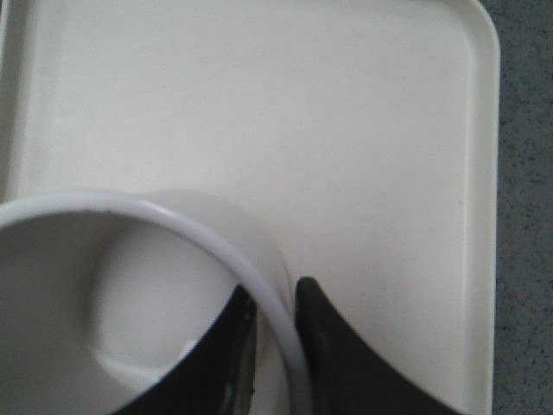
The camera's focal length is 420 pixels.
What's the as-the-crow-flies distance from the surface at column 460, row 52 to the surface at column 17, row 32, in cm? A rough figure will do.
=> 20
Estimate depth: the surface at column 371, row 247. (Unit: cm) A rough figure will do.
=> 20
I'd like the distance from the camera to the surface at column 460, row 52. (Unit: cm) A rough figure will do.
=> 21
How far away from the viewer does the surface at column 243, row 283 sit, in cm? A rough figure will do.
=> 9
